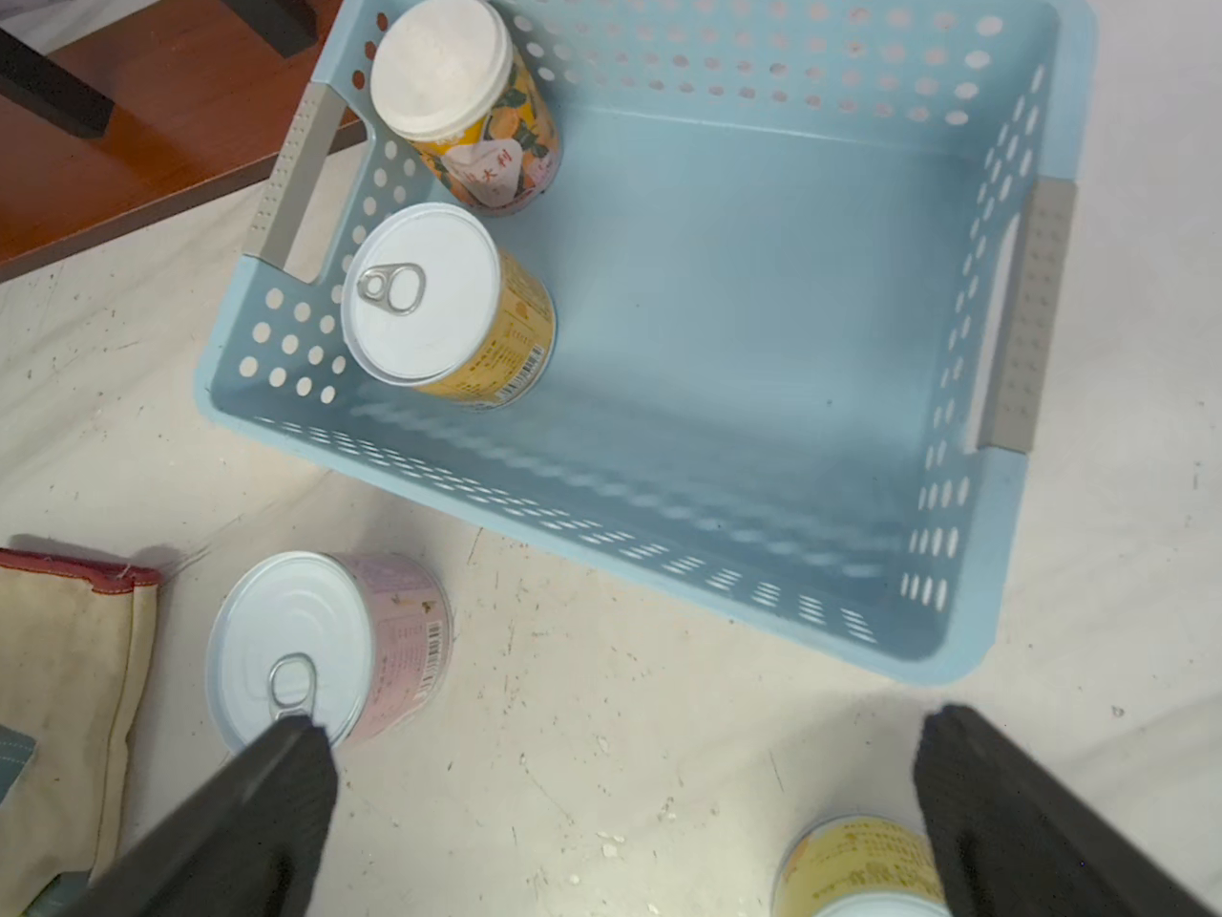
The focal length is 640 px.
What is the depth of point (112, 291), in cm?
41.1
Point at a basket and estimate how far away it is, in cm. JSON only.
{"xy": [1040, 116], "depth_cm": 20.8}
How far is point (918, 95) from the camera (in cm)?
26.3
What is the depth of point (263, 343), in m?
0.284
